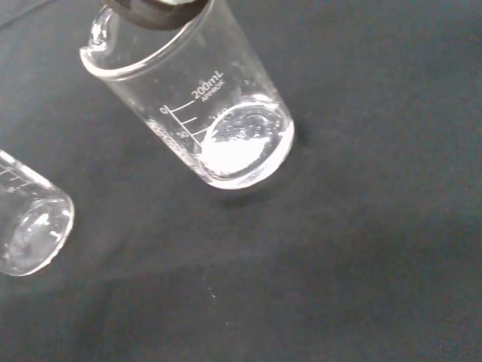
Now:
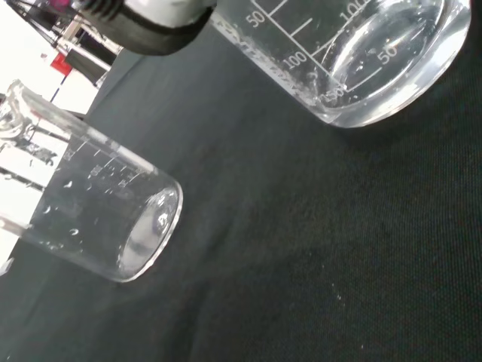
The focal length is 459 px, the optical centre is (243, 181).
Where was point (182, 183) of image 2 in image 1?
[71, 196]
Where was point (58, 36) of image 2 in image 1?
out of view
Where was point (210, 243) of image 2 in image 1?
[109, 252]
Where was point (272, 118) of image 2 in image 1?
[156, 159]
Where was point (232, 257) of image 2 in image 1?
[131, 265]
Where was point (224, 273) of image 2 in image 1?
[125, 276]
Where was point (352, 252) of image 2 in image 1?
[221, 270]
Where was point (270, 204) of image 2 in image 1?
[161, 230]
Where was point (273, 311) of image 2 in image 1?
[169, 303]
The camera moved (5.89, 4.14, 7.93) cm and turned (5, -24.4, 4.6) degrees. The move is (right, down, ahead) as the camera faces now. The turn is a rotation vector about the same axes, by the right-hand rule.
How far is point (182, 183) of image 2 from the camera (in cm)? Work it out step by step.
Match in image 1: (71, 196)
Lens distortion: small
Without the rotation = (71, 196) rotated by (-5, 24.4, -4.6) degrees = (277, 240)
Shift in x = 277 - 182 = 95 px
Pixels from centre = 277 - 243 = 34 px
Depth = (focal length × move right - pixels from centre × move ahead) / shift = (459 × 5.89 - 34 × 7.93) / 95 = (2703.51 - 269.62) / 95 = 2433.89 / 95 = 25.6 cm
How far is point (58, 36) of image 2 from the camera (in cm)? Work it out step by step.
Match in image 1: out of view, so can't triangulate
Estimated depth ≈ 442.2 cm
